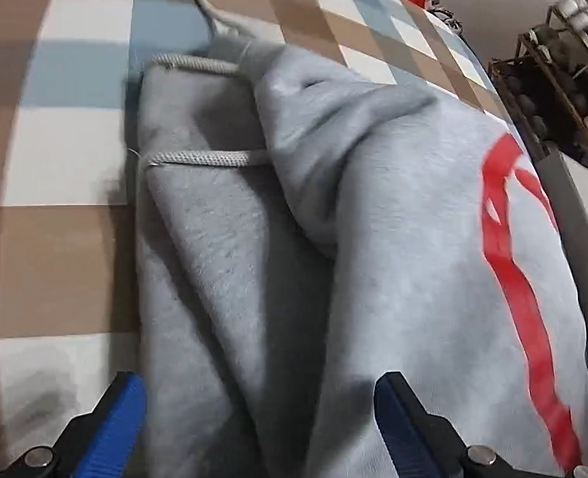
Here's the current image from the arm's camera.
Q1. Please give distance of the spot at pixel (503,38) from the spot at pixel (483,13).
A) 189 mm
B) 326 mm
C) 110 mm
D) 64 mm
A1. A

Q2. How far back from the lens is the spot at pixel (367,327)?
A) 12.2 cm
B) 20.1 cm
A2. A

